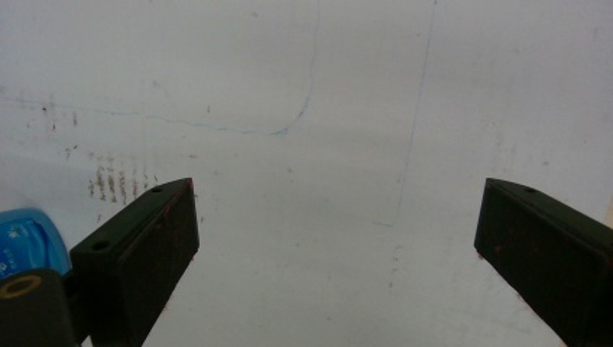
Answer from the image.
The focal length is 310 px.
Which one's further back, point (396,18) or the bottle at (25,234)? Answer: the bottle at (25,234)
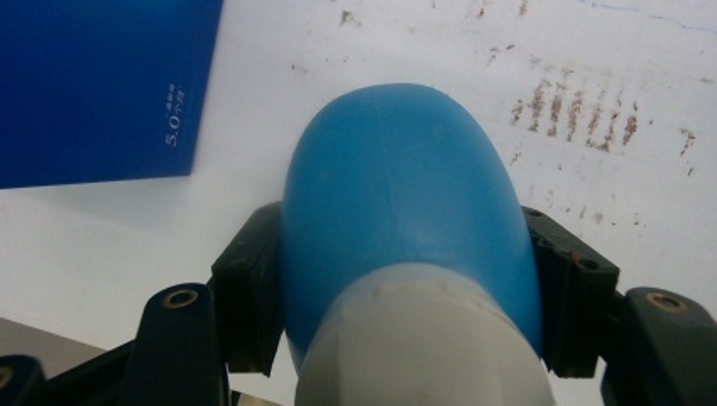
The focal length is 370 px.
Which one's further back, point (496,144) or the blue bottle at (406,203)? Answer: point (496,144)
